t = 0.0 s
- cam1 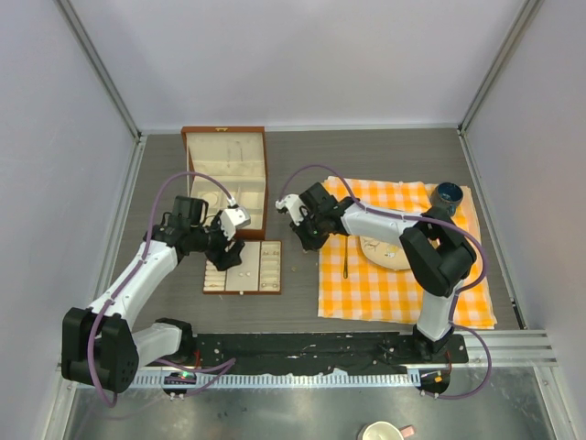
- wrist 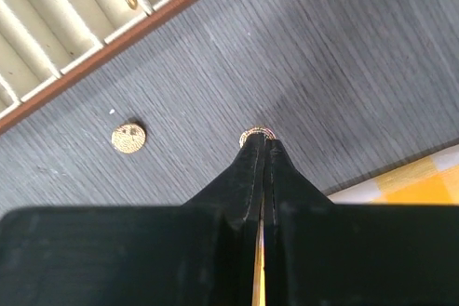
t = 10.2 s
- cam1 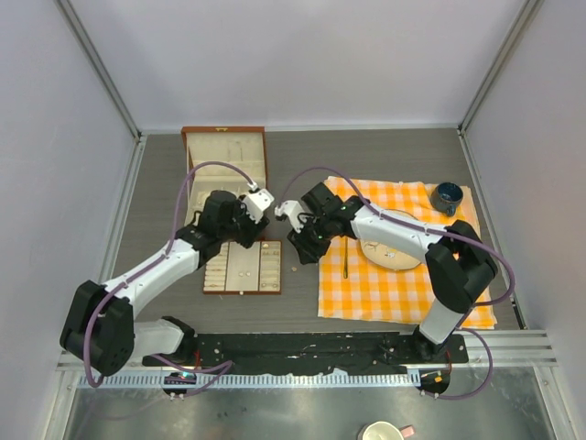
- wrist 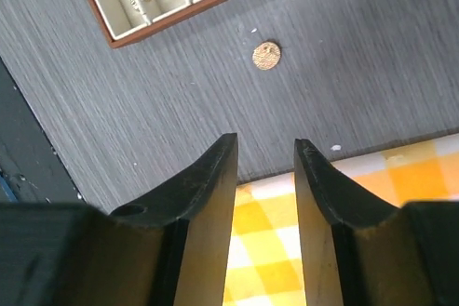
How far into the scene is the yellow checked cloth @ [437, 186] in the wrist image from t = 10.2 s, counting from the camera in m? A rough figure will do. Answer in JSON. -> {"result_m": 0.19}
